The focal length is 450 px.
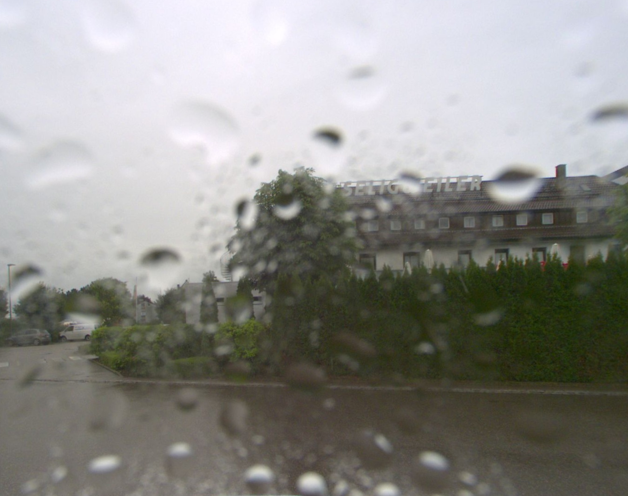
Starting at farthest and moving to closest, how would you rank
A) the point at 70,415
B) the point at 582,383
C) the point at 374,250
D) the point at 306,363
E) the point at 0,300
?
the point at 0,300 → the point at 374,250 → the point at 306,363 → the point at 582,383 → the point at 70,415

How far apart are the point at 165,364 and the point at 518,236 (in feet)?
91.8

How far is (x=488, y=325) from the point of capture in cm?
1145

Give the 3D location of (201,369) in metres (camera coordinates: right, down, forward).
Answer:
(-3.53, 3.71, 13.31)

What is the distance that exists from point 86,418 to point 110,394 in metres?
3.02

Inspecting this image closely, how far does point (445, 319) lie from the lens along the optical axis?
11719mm

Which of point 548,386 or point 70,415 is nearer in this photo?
point 70,415

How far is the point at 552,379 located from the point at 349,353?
4.74m

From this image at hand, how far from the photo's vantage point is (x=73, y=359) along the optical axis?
65.3 feet

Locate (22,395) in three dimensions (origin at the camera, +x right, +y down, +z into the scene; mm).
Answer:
(-7191, 3515, 9844)

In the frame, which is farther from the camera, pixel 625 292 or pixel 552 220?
pixel 552 220

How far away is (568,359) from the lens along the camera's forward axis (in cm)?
1088

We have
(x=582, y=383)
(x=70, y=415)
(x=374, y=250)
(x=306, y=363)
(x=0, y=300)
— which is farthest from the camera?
(x=0, y=300)

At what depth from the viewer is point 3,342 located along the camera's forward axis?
38364 mm

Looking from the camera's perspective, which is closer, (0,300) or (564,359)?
(564,359)

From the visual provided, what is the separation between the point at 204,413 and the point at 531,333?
25.9 ft

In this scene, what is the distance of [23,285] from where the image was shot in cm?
4599

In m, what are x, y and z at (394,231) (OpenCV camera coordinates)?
(5.66, -1.07, 35.05)

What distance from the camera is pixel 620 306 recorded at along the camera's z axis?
10.8 metres

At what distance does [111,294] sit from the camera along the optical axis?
24790mm

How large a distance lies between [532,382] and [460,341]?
1819 mm

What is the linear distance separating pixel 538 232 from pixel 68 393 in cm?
3320

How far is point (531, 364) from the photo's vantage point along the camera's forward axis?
11.1 m
